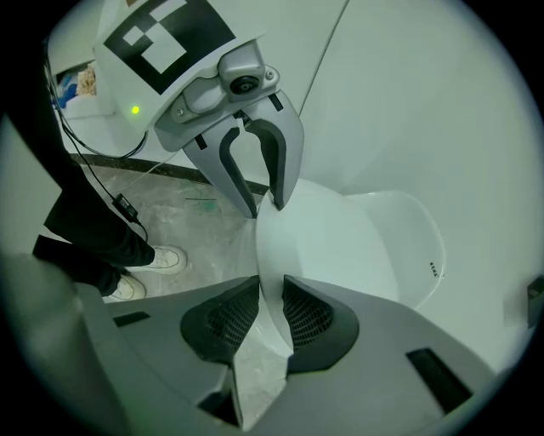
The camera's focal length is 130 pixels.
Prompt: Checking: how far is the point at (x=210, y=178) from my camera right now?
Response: 10.0cm.

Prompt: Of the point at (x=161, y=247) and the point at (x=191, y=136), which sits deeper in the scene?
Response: The point at (x=161, y=247).

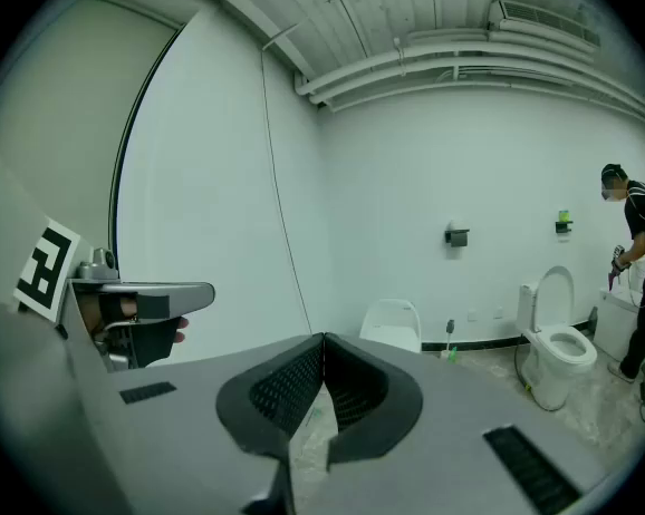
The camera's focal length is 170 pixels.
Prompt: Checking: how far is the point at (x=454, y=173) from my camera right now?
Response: 110.8cm.

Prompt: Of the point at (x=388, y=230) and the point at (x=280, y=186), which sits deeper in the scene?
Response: The point at (x=388, y=230).

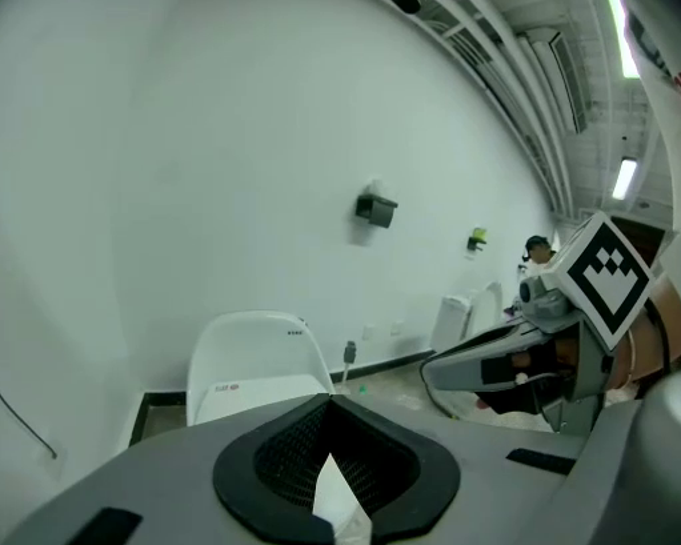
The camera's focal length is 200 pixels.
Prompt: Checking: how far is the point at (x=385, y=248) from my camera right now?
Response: 113.8cm.

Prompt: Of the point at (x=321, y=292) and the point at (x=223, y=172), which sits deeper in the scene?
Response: The point at (x=321, y=292).

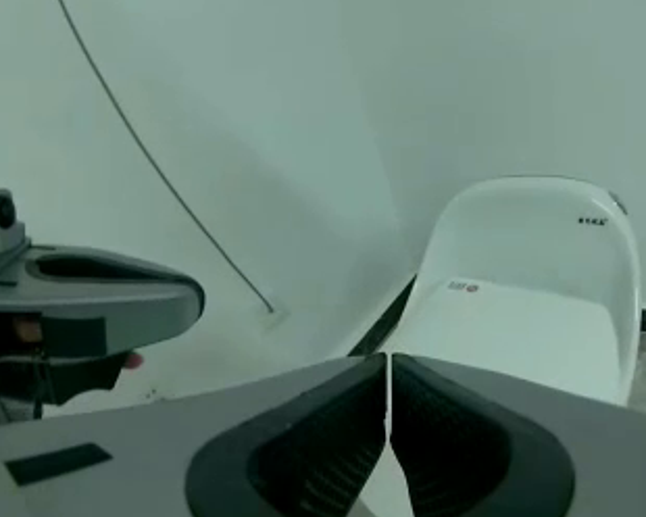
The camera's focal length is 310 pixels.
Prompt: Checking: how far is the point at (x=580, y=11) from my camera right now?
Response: 39.2cm.

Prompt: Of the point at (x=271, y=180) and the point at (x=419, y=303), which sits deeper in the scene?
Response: The point at (x=271, y=180).

